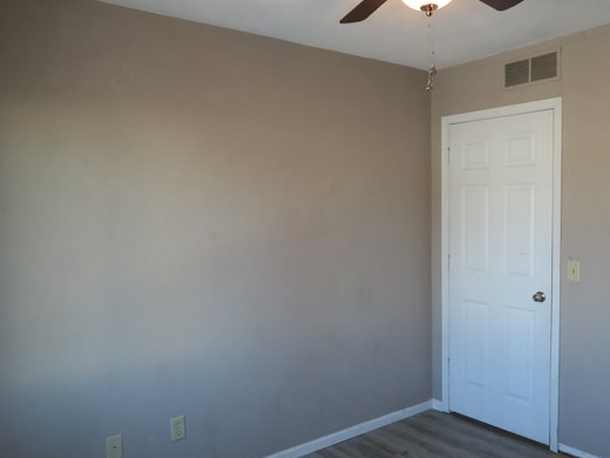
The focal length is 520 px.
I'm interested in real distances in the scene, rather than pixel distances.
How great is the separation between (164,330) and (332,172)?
1409mm

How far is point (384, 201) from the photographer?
11.7 feet

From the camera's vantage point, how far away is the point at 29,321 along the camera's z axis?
7.74 ft

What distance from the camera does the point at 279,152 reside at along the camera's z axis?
308 centimetres

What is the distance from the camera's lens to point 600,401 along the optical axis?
2.89m

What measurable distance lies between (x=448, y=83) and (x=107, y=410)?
3003 millimetres

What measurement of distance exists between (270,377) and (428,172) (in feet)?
6.18

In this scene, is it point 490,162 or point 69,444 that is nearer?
point 69,444

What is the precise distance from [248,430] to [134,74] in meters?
2.03

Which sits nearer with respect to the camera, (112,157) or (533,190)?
(112,157)

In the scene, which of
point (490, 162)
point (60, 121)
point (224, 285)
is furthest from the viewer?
point (490, 162)

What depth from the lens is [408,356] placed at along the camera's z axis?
12.3 feet

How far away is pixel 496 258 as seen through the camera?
3431mm

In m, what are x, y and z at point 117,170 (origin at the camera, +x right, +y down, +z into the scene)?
(-0.91, -0.28, 2.56)

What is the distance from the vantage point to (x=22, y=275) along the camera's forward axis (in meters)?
2.34

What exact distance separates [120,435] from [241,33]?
7.25 ft

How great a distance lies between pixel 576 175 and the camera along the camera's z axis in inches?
117

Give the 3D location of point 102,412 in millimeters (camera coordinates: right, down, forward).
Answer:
(-983, 894, 2545)

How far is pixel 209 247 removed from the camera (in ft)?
9.30

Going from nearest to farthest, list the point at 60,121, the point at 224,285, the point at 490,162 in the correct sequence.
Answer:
the point at 60,121 < the point at 224,285 < the point at 490,162

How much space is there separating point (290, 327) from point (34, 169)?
1615 millimetres

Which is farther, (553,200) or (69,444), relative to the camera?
(553,200)

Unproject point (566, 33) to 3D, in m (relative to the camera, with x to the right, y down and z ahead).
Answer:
(1.52, -1.13, 2.96)
